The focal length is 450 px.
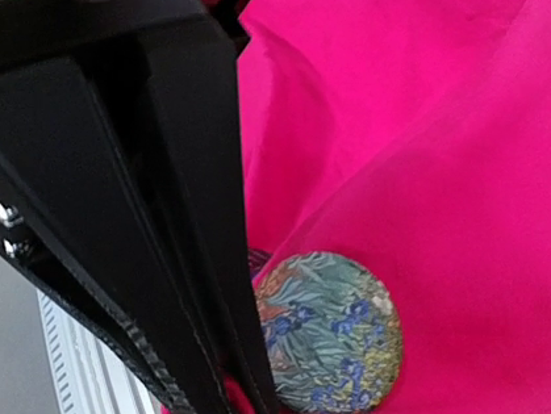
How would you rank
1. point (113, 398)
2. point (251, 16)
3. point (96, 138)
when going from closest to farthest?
point (96, 138)
point (113, 398)
point (251, 16)

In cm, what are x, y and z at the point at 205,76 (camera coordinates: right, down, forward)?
(-1.2, -2.3, 7.5)

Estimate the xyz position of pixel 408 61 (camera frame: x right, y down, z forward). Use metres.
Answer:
(0.084, -0.092, 0.264)

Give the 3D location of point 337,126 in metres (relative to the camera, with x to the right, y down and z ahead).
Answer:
(0.039, -0.051, 0.279)

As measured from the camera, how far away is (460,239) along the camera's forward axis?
0.170m

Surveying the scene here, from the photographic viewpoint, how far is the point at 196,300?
0.078 m

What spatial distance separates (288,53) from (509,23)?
0.161 m

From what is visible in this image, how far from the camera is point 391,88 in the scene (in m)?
0.264

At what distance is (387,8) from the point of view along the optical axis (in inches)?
11.24

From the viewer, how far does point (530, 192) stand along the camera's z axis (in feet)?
0.592

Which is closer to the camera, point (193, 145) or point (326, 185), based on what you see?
point (193, 145)

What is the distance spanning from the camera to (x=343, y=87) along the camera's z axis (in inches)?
11.20

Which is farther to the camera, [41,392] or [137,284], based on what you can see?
[41,392]

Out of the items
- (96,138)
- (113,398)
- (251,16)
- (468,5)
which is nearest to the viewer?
(96,138)

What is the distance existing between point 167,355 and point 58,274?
0.041 m

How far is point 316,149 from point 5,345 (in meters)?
0.445

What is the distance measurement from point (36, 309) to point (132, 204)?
1.490ft

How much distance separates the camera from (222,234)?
0.077 metres

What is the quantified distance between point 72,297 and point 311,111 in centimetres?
22.8

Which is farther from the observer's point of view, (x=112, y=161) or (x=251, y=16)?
(x=251, y=16)

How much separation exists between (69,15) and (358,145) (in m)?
0.219

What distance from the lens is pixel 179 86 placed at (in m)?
0.072

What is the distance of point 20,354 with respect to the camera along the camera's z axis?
0.432 metres
